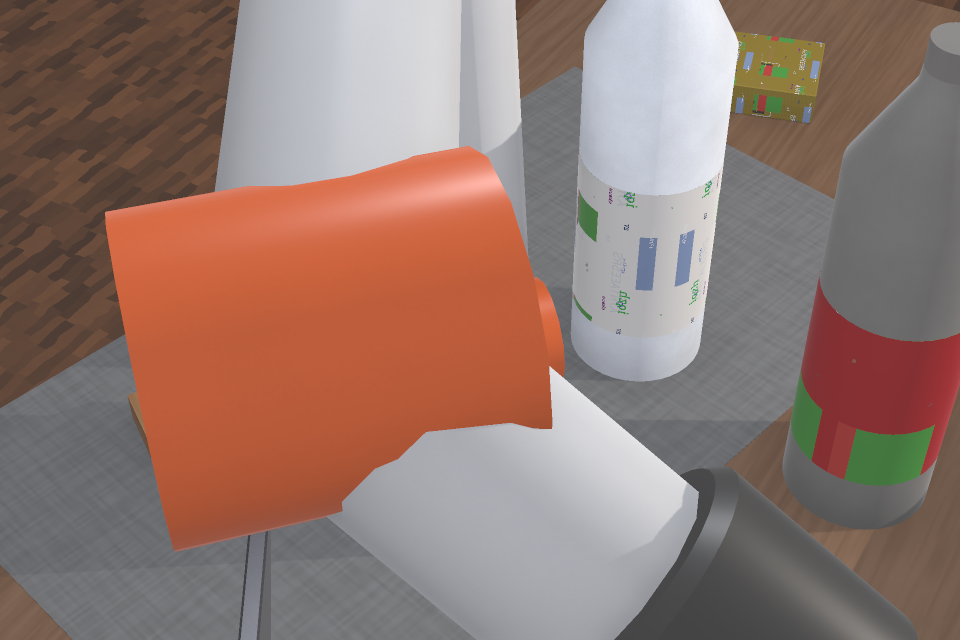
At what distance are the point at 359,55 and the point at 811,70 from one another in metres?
0.966

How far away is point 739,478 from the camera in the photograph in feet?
0.878

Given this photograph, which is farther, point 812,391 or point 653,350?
point 653,350

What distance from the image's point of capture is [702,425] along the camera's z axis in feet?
3.066

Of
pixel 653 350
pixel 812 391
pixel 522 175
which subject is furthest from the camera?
pixel 653 350

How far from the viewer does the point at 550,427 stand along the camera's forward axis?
253mm

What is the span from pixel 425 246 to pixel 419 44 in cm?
5.9

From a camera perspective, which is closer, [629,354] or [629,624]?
[629,624]

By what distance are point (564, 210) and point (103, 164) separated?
1396 millimetres

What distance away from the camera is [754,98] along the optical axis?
3.852ft

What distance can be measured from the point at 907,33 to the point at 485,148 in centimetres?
68.5

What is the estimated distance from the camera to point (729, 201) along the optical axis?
110.3 cm

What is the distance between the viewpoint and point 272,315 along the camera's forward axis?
0.775 feet

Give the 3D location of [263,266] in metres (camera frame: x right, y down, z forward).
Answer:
(-0.035, -0.009, 0.240)

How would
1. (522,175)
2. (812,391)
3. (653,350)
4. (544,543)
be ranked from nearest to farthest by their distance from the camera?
(544,543) → (522,175) → (812,391) → (653,350)

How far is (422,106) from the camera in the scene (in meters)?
0.279

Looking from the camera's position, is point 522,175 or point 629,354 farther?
point 629,354

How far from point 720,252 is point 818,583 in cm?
81.6

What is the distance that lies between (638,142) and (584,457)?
59.9 centimetres

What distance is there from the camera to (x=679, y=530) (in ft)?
0.843

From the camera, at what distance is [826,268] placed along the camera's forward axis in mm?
786

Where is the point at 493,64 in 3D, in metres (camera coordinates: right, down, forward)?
(0.006, -0.123, 0.702)

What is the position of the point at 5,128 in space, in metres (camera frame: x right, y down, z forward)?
(-0.776, -0.313, 2.391)
